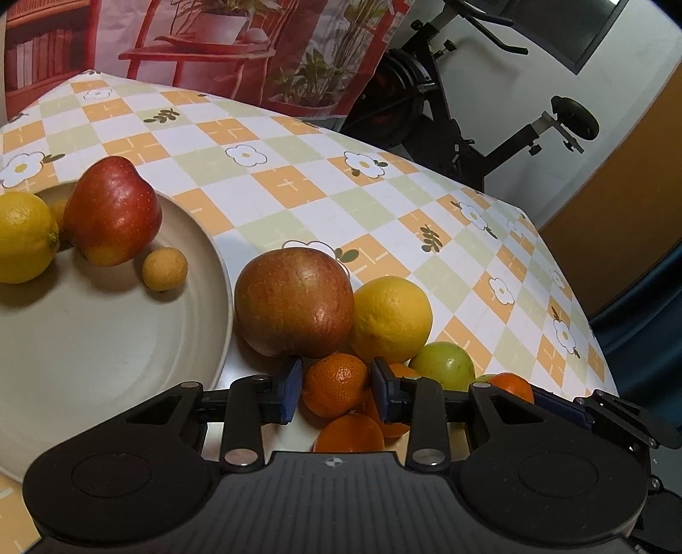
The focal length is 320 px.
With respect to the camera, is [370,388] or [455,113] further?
[455,113]

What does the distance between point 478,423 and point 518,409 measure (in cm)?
1.3

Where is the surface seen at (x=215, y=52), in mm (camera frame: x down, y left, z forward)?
(-596, 301, 600)

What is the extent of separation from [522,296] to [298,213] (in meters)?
0.295

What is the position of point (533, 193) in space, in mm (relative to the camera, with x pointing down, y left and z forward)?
(-433, -907, 1208)

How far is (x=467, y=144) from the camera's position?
914mm

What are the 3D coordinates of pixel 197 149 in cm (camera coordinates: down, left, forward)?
(-13.5, 13.4, 26.9)

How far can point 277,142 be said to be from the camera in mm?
333

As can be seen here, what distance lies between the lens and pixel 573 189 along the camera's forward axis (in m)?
1.065

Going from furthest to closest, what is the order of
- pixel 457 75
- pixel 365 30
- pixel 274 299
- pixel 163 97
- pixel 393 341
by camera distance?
pixel 457 75 > pixel 365 30 > pixel 163 97 > pixel 393 341 > pixel 274 299

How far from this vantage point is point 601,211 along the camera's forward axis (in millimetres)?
626

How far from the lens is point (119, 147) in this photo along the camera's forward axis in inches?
9.02

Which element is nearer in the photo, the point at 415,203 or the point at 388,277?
the point at 388,277

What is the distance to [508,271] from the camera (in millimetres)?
377

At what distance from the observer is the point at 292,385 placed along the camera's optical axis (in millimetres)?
126

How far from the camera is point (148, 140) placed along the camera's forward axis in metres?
0.250

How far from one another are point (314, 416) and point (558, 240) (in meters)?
0.902

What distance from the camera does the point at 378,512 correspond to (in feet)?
0.146

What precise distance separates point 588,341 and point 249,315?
1.667 feet

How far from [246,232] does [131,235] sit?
0.100 m

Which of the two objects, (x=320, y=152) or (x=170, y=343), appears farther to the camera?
(x=320, y=152)

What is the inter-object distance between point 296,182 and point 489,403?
0.878ft

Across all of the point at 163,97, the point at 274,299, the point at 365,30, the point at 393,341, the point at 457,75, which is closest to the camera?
the point at 274,299
